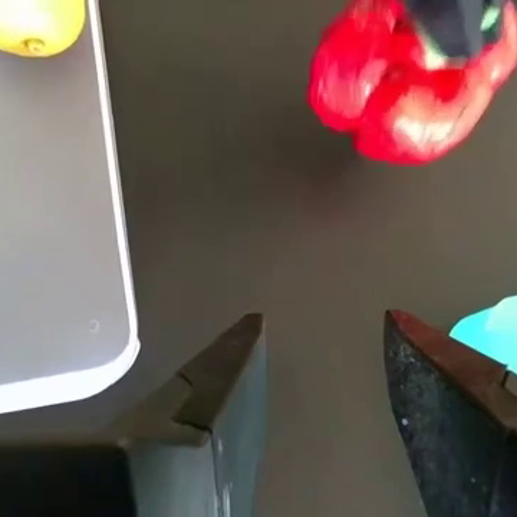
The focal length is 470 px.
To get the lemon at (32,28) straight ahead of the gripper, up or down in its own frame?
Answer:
up
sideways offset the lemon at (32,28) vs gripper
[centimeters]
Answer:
left by 11.1 cm
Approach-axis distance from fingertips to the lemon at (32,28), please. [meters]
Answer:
0.119 m
